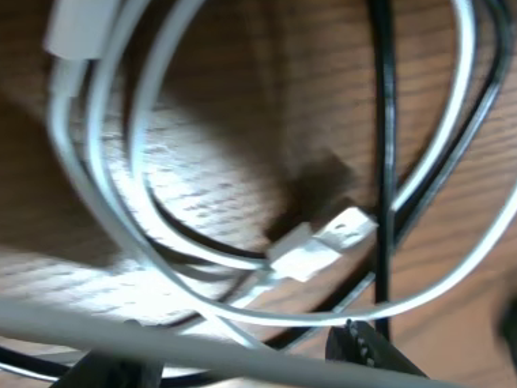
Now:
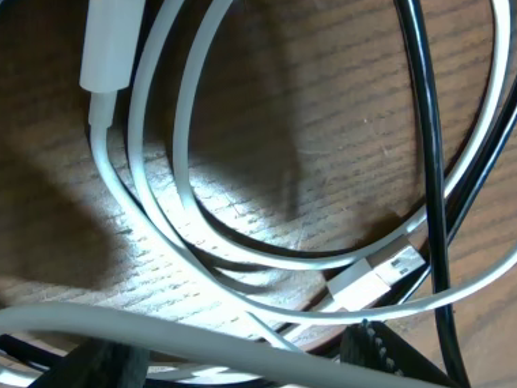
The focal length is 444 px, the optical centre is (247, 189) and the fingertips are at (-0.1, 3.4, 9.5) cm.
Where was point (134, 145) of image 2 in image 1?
[93, 123]
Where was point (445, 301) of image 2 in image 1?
[380, 312]
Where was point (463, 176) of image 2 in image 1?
[412, 194]
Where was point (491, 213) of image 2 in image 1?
[430, 232]
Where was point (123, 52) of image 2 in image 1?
[97, 20]
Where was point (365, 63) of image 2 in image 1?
[334, 71]
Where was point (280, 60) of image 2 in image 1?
[250, 56]
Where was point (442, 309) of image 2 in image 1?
[381, 321]
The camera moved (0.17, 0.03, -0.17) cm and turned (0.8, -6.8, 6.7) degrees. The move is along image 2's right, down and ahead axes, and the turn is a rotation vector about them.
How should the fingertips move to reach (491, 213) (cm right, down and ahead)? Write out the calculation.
Same point in image 1: (430, 232)
Lens distortion: small, but there's too little parallax to triangulate reliably
Depth ≈ 13.1 cm
Right of the camera = (x − centre x) × depth ÷ focal length = (491 − 247) × 13.1 ÷ 444 = 7.2 cm
Down from the camera = (y − centre y) × depth ÷ focal length = (213 − 189) × 13.1 ÷ 444 = 0.7 cm
From the fingertips = (right, down, depth) − fingertips = (7.2, 0.7, 13.1) − (-0.1, 3.4, 9.5) = (7.3, -2.7, 3.6) cm
Between the fingers? no
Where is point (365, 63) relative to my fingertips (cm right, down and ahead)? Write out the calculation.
Same point in image 1: (334, 71)
Lens distortion: small
Corrected for the turn = (334, 71) rotated by (-0.8, 6.8, -6.7) degrees = (375, 62)
Shift in x = 375 − 365 = 10 px
Pixels from centre = 375 − 247 = 128 px
Depth = (focal length × move right − pixels from centre × move ahead) ÷ shift = (444 × 0.17 − 128 × (-0.17)) ÷ 10 = (75.48 − (-21.76)) ÷ 10 = 97.24 ÷ 10 = 9.7 cm
Right of the camera = (x − centre x) × depth ÷ focal length = (365 − 247) × 9.7 ÷ 444 = 2.6 cm
Down from the camera = (y − centre y) × depth ÷ focal length = (63 − 189) × 9.7 ÷ 444 = -2.8 cm
From the fingertips = (right, down, depth) − fingertips = (2.6, -2.8, 9.7) − (-0.1, 3.4, 9.5) = (2.7, -6.2, 0.2) cm
Between the fingers? no
